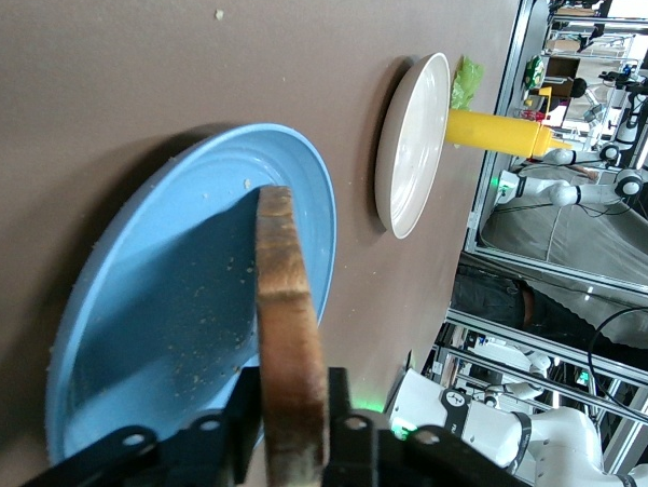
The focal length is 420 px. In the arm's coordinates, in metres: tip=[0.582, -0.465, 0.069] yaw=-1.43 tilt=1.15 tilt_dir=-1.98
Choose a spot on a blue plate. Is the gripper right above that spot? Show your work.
Blue plate: pixel (155, 340)
Going straight down, the gripper lands at: (161, 329)
Offset right in the picture ≈ -0.005 m
Offset up in the picture ≈ -0.003 m
Picture right, in the arm's axes = (cos(yaw), sin(yaw)) = (cos(-1.43), sin(-1.43)) = (0.140, -0.990)
Picture up, in the arm's axes = (-sin(yaw), cos(yaw)) = (0.990, 0.140)
Move = offset right × picture right + offset up × picture up = -0.005 × (0.140, -0.990) + (-0.003) × (0.990, 0.140) = (-0.004, 0.005) m
Goal = tip + move = (0.582, -0.465) + (-0.004, 0.005) = (0.578, -0.460) m
Distance to move = √((-0.004)² + 0.005²) = 0.006 m
Lined up (within 0.02 m)? 0.006 < 0.02, so yes
